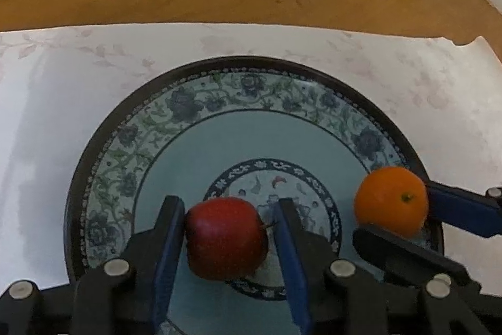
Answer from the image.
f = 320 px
Q: Suppose the red apple slid a tiny bit right within the picture. Would its on-screen distance from the orange at pixel (389,199) grow?
A: No
Q: If the gripper were lined up over the red apple but meant to reach the orange at pixel (389,199), which way should it shift in the image, right or left?
A: Right
